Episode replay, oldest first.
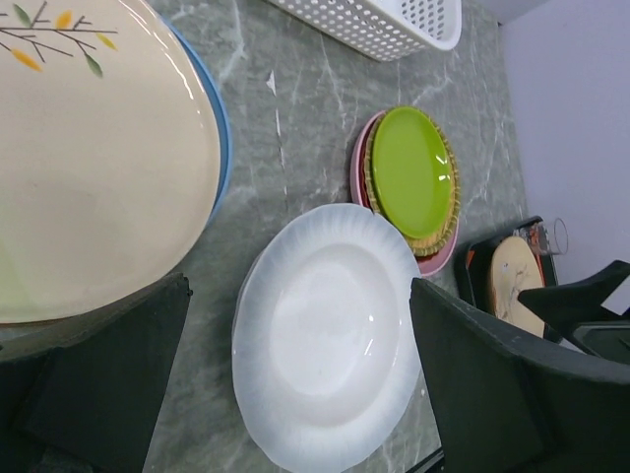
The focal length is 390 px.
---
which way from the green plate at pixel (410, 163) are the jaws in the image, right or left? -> Left
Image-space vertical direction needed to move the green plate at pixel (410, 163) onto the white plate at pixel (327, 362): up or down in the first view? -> Down
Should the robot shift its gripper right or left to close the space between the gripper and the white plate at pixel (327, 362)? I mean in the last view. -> Right
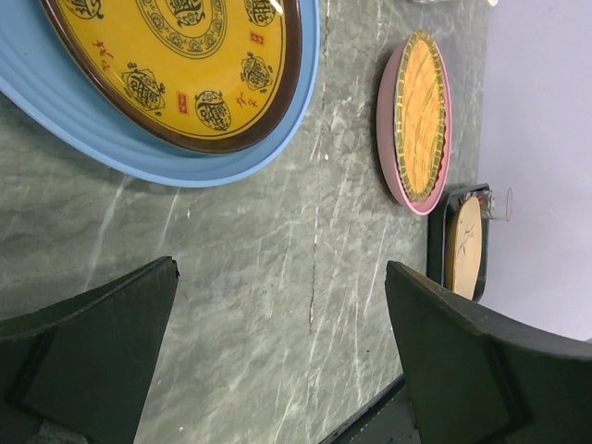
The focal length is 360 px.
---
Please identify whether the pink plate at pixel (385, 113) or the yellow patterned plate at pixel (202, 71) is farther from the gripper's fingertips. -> The pink plate
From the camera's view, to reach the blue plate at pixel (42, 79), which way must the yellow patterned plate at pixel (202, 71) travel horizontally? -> Left
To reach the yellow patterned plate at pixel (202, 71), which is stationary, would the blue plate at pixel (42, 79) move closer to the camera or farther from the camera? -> Farther
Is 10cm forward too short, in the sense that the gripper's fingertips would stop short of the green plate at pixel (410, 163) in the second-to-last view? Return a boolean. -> True
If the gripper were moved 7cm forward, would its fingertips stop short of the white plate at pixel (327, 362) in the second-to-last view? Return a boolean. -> False
